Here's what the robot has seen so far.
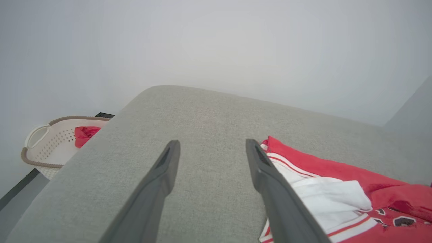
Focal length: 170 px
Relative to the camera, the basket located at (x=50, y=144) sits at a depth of 62.0 centimetres.
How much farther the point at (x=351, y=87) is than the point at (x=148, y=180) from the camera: 56.2 centimetres.
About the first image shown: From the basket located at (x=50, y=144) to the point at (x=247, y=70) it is 82.6 centimetres.
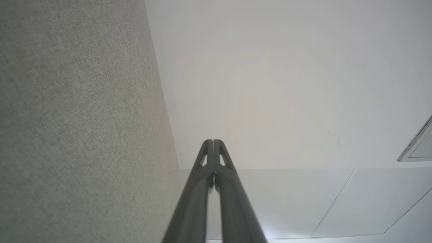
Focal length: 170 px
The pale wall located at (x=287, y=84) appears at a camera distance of 53.7 centimetres.
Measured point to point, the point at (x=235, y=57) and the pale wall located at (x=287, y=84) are 19.0 centimetres apart.
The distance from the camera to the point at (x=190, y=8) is 43.8 centimetres.
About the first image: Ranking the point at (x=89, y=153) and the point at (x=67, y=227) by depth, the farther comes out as the point at (x=89, y=153).
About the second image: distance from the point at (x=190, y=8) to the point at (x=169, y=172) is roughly 43.4 centimetres
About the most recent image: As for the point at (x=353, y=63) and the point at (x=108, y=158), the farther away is the point at (x=353, y=63).
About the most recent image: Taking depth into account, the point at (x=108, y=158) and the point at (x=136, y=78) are 13.4 centimetres apart.
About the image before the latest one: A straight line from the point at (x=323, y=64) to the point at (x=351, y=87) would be 15.7 centimetres long.
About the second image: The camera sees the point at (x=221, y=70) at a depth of 51.8 centimetres.
